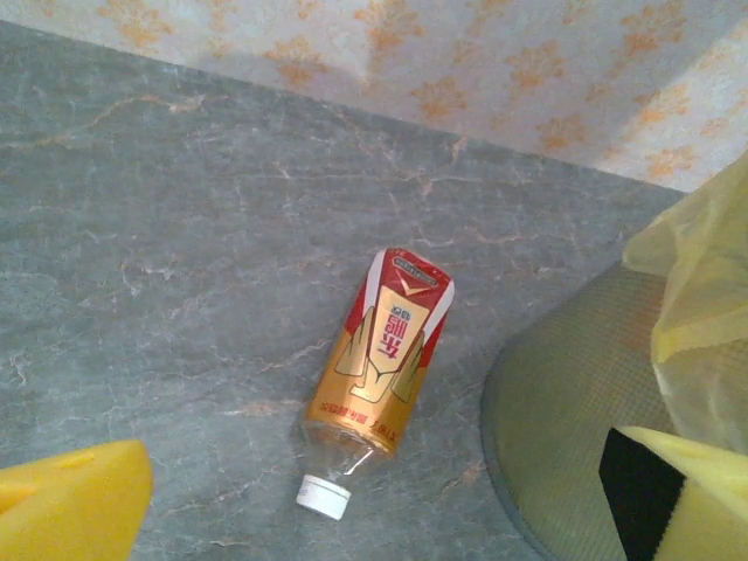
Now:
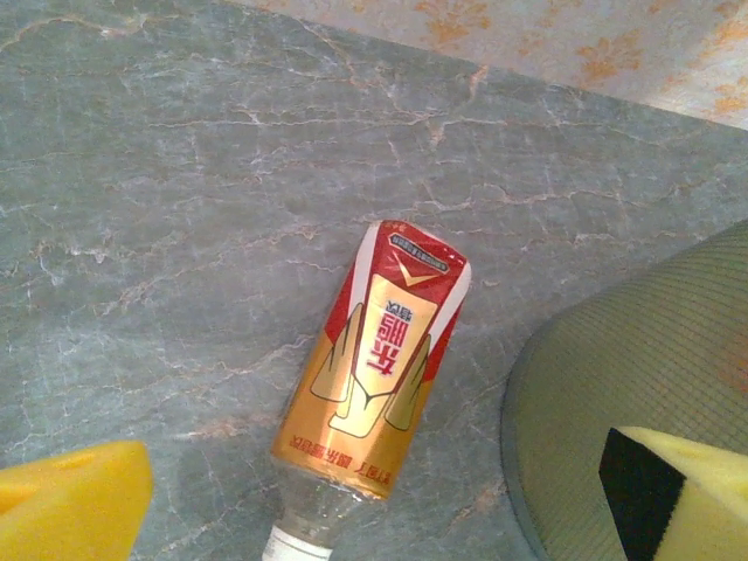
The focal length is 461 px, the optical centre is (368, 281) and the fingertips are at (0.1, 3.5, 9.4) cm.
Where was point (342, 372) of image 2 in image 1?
[359, 355]
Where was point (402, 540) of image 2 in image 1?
[403, 503]
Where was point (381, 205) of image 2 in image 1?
[383, 241]
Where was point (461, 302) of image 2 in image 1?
[447, 309]
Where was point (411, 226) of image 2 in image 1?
[409, 252]
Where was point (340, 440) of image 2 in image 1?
[359, 403]
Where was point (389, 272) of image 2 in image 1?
[393, 285]
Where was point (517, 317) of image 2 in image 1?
[492, 331]
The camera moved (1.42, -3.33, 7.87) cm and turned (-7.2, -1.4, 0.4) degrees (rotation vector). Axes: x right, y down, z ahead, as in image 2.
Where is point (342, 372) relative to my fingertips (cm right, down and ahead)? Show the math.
Match in image 1: (359, 355)
Lens distortion: small
Corrected for the turn = (359, 355) rotated by (7.2, 1.4, -0.4) degrees = (371, 296)
Disparity in y = 296 − 372 = -76 px
Pixels from centre = 296 − 281 = 15 px
Depth = (focal length × move down − pixels from centre × move ahead) ÷ disparity = (461 × (-3.33) − 15 × 7.87) ÷ (-76) = (-1535.13 − 118.05) ÷ (-76) = -1653.18 ÷ (-76) = 21.8 cm
Right of the camera = (x − centre x) × depth ÷ focal length = (342 − 368) × 21.8 ÷ 461 = -1.2 cm
Down from the camera = (y − centre y) × depth ÷ focal length = (372 − 281) × 21.8 ÷ 461 = 4.3 cm
Offset = (right, down, depth) − fingertips = (-1.2, 4.3, 21.8) − (0.1, 3.5, 9.4) = (-1.3, 0.8, 12.4) cm
Would the fingertips close on that exact spot? no
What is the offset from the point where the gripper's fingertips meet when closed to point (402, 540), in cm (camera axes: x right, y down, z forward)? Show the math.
Match in image 1: (403, 503)
Lens distortion: small
Corrected for the turn = (403, 503) rotated by (7.2, 1.4, -0.4) degrees = (414, 435)
Disparity in y = 435 − 540 = -105 px
Pixels from centre = 435 − 281 = 154 px
Depth = (focal length × move down − pixels from centre × move ahead) ÷ disparity = (461 × (-3.33) − 154 × 7.87) ÷ (-105) = (-1535.13 − 1211.98) ÷ (-105) = -2747.11 ÷ (-105) = 26.2 cm
Right of the camera ≈ 2.0 cm
Down from the camera ≈ 14.9 cm
Offset = (right, down, depth) − fingertips = (2.0, 14.9, 26.2) − (0.1, 3.5, 9.4) = (1.9, 11.4, 16.8) cm
Would the fingertips close on that exact spot? no
